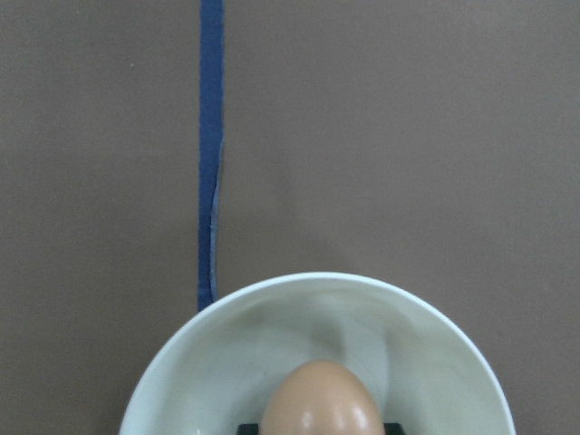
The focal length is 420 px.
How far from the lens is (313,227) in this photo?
0.175 m

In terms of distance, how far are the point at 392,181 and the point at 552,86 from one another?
0.271ft

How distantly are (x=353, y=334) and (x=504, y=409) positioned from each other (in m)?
0.057

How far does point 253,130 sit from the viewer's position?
17.5cm

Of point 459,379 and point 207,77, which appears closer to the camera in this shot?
point 459,379

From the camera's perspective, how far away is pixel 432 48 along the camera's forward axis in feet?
0.592

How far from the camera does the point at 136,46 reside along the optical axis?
0.174 meters

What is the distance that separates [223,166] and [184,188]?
0.73 inches

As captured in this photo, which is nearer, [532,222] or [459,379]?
[459,379]

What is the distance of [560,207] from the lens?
181 millimetres

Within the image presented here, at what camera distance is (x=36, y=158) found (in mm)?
170

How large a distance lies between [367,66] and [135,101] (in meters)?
0.098

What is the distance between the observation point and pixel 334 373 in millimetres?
154

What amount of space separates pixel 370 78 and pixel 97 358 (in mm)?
161

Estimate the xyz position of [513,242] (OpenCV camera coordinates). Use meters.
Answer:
(0.095, 0.010, 0.180)

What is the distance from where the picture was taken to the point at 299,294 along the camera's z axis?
16.2 centimetres

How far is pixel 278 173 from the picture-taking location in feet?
0.575

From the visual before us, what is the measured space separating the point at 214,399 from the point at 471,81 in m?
0.169

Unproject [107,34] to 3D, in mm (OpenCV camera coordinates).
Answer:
(-76, -76, 174)

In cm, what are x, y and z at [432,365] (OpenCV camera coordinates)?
(5.3, 5.5, 15.8)
